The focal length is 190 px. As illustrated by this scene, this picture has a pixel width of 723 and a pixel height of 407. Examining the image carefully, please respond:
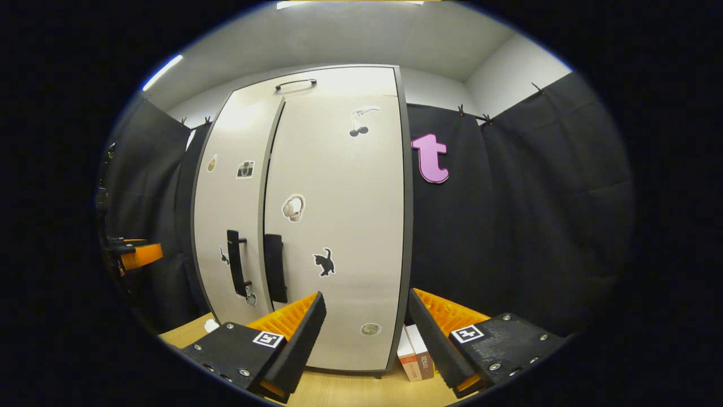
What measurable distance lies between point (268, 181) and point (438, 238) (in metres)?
0.790

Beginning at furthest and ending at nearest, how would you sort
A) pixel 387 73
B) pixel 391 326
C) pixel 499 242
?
pixel 499 242 > pixel 387 73 > pixel 391 326

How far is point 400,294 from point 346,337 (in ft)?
0.564

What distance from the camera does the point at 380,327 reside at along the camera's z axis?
31.8 centimetres

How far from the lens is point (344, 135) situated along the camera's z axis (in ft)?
1.175

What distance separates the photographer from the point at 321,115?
1.202 feet

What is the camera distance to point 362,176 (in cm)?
34.8

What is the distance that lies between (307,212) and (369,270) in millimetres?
173

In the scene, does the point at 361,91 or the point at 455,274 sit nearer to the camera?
the point at 361,91

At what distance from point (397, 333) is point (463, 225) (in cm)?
70.3

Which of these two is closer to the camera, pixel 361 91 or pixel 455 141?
pixel 361 91

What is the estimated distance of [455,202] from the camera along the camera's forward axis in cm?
85.2

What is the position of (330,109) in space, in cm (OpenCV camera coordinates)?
(-7.6, -26.9, 37.1)

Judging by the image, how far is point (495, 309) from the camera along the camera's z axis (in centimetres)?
62.3

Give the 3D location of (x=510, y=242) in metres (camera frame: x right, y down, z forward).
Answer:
(0.764, 0.200, 0.688)

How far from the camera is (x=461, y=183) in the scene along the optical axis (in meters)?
0.866

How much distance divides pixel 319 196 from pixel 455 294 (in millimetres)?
889

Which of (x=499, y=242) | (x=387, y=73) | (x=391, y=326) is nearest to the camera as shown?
(x=391, y=326)

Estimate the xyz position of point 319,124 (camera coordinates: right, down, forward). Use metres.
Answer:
(-0.097, -0.214, 0.361)

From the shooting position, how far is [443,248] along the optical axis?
81.7cm

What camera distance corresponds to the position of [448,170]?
0.891m

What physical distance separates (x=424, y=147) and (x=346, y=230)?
0.813 metres
